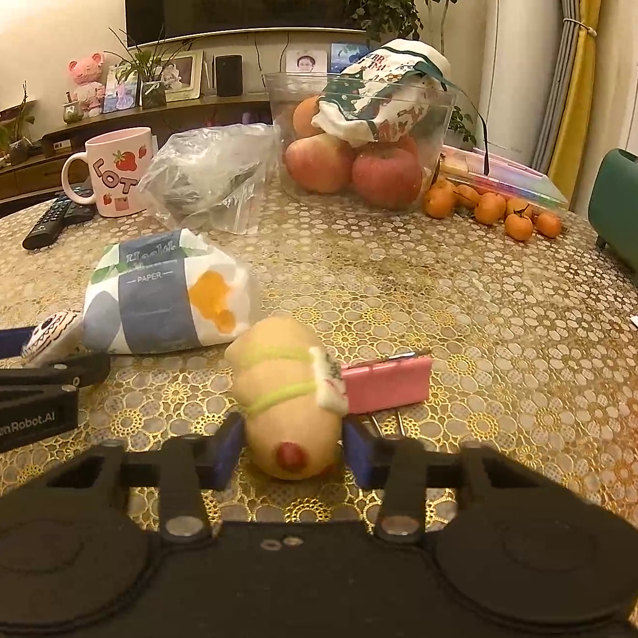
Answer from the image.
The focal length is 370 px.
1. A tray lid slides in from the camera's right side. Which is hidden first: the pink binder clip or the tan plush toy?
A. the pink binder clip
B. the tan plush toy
A
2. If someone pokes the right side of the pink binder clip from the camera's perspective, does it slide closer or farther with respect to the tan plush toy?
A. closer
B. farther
A
